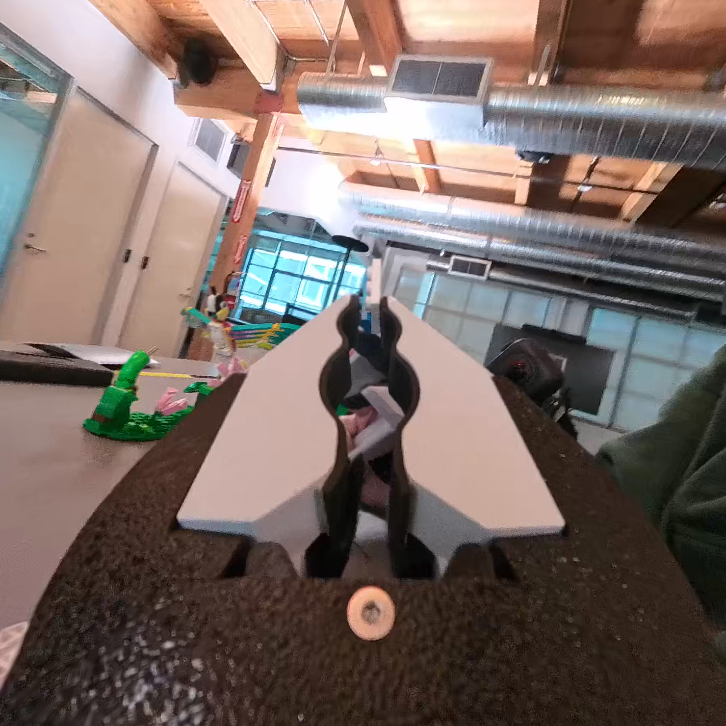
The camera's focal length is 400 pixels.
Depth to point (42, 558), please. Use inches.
7.6
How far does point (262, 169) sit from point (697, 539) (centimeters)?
437.7
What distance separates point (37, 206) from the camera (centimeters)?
342.1
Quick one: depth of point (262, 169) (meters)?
3.911
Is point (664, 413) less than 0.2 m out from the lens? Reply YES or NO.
NO
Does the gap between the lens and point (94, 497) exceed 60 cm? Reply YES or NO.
NO
